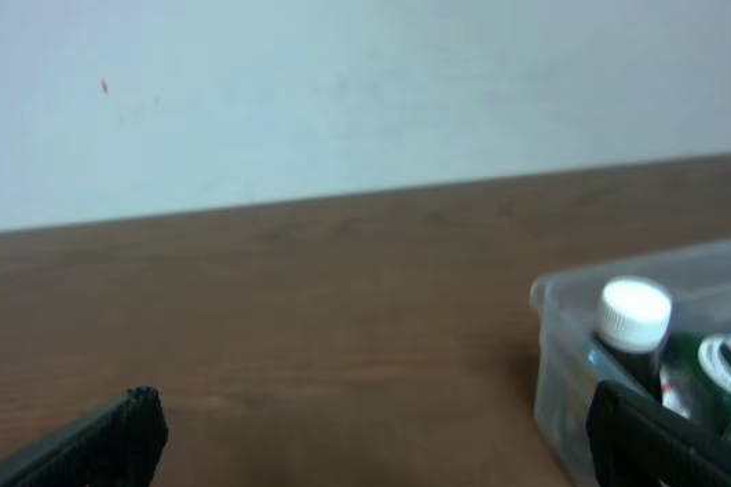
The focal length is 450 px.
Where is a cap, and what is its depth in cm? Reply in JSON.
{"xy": [635, 300], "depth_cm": 20.9}
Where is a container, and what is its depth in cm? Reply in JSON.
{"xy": [730, 281], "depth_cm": 29.2}
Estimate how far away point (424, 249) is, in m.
0.480
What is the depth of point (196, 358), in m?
0.356
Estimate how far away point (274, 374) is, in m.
0.337
